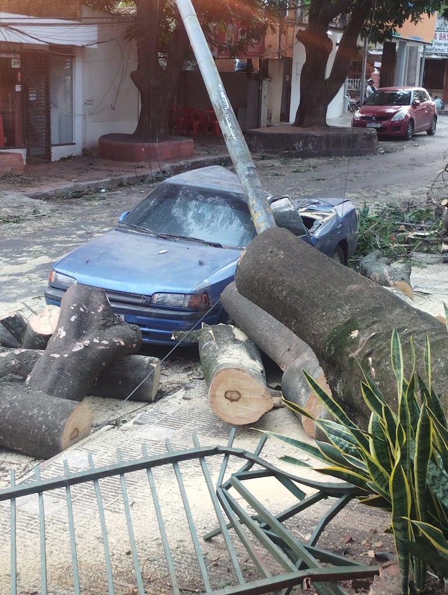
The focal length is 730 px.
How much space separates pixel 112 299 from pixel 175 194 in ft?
6.77

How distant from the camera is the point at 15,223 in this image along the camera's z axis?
12.5 m

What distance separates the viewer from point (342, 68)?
24047mm

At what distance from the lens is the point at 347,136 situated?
23.0 m

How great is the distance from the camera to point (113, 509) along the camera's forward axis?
4.12 meters

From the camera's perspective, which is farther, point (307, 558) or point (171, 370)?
point (171, 370)

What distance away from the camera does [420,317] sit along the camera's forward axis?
3.74m

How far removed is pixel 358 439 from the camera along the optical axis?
2.83m

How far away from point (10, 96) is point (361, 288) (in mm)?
16509

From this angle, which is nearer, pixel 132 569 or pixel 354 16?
pixel 132 569

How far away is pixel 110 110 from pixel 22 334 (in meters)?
16.6

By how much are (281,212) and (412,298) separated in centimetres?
183

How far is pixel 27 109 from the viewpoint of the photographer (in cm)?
1891

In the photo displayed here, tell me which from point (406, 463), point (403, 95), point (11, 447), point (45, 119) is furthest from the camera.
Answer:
point (403, 95)

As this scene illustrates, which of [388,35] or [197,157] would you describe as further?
[388,35]

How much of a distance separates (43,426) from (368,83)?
1605 inches

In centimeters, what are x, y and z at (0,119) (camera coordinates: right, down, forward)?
(-545, -434, 1778)

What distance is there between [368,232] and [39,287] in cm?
499

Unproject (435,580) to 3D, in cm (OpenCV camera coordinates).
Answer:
(82, 110, 282)

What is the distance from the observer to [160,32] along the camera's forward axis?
2089 cm

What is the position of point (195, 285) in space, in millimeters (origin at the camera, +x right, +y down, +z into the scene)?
(-254, -105, 6570)

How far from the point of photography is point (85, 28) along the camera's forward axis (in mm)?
19516

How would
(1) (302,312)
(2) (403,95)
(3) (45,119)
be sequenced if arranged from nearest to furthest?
(1) (302,312), (3) (45,119), (2) (403,95)
